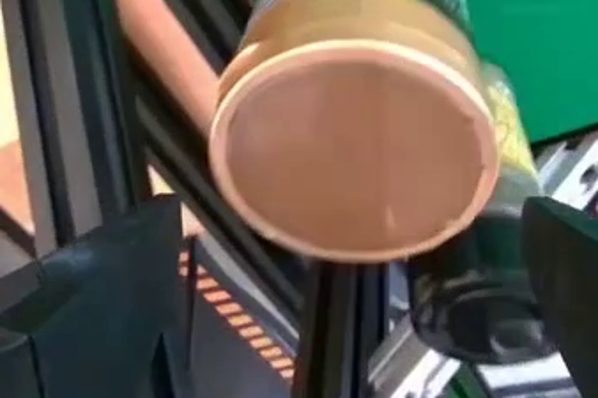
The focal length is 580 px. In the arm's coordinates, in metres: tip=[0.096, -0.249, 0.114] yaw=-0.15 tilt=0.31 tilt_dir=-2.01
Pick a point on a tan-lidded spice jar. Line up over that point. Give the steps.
Tan-lidded spice jar: pixel (356, 151)
Going straight down, the gripper lands at: (335, 170)
Gap right in the image ~ 0.004 m
Gap up in the image ~ 0.005 m
Image right, in the arm's axes = (cos(yaw), sin(yaw)) = (cos(-0.15), sin(-0.15)) = (0.989, -0.149)
Image up, in the arm's axes = (-sin(yaw), cos(yaw)) = (0.149, 0.989)
Move = gap right * image right + gap up * image up = 0.004 * (0.989, -0.149) + 0.005 * (0.149, 0.989) = (0.005, 0.004) m
Goal = tip + move = (0.096, -0.249) + (0.005, 0.004) = (0.101, -0.245) m
Length of the move = sqrt(0.005**2 + 0.004**2) = 0.006 m
Lined up before the move (within 0.02 m)? 0.006 < 0.02, so yes
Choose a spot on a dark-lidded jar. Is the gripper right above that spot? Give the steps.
Dark-lidded jar: pixel (469, 301)
Going straight down, the gripper lands at: (335, 170)
Gap right in the image ~ 0.037 m
Gap up in the image ~ -0.047 m
Image right, in the arm's axes = (cos(yaw), sin(yaw)) = (cos(-0.15), sin(-0.15)) = (0.989, -0.149)
Image up, in the arm's axes = (-sin(yaw), cos(yaw)) = (0.149, 0.989)
Move = gap right * image right + gap up * image up = 0.037 * (0.989, -0.149) + (-0.047) * (0.149, 0.989) = (0.030, -0.052) m
Goal = tip + move = (0.096, -0.249) + (0.030, -0.052) = (0.126, -0.301) m
Length of the move = sqrt(0.030**2 + (-0.052)**2) = 0.060 m
Lined up (within 0.02 m)? 0.060 >= 0.02, so no
